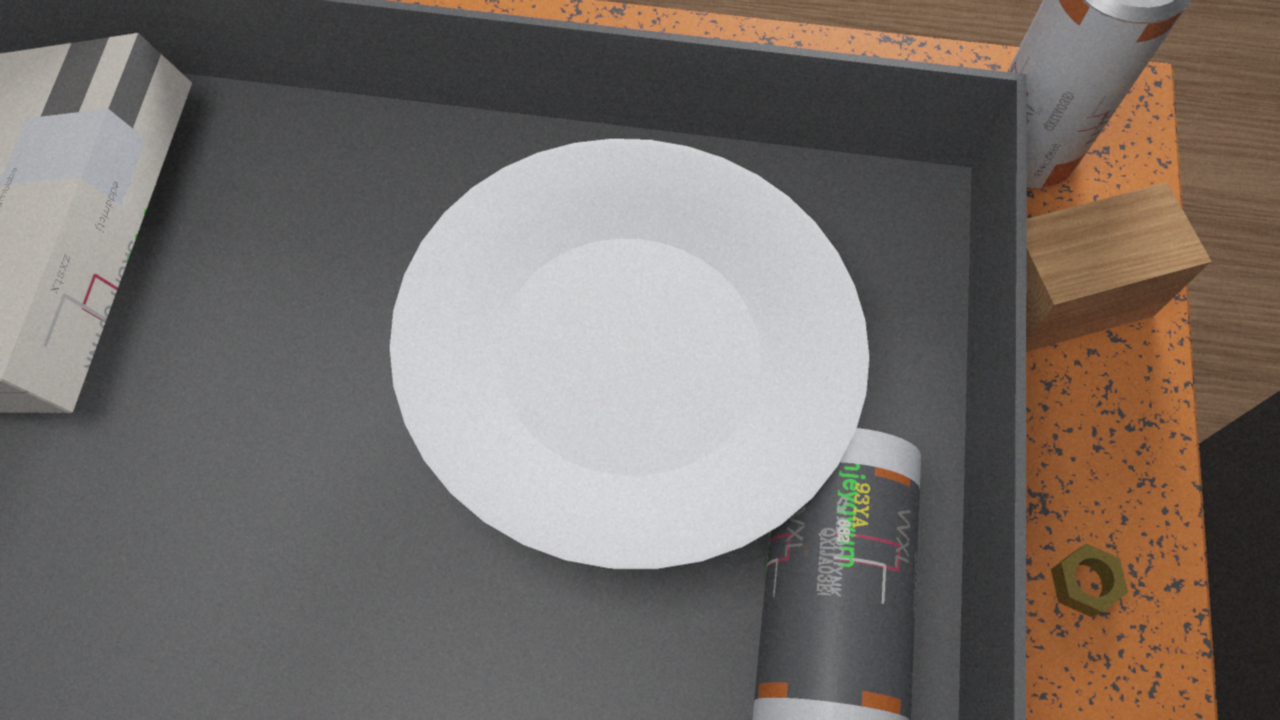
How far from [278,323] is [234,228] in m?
0.059

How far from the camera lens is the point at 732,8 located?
5.704 ft

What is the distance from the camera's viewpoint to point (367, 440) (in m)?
0.499

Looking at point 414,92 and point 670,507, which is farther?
point 414,92

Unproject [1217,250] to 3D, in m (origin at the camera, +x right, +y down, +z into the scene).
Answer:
(0.838, -0.159, 1.573)

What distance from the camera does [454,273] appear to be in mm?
464

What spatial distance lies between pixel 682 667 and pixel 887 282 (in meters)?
0.210

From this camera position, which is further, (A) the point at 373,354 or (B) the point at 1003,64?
(B) the point at 1003,64

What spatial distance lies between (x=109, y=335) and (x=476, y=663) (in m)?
0.239

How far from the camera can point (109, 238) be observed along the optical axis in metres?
0.491

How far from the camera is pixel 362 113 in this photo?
0.569m

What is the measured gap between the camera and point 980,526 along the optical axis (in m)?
0.458

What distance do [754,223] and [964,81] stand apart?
119 millimetres

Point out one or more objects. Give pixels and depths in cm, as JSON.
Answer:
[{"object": "plate", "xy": [629, 353], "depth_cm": 46.5}]

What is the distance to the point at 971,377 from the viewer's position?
504 mm

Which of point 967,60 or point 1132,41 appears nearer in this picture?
point 1132,41

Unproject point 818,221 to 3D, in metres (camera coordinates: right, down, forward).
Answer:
(0.090, -0.070, 0.545)

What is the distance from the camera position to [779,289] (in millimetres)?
476
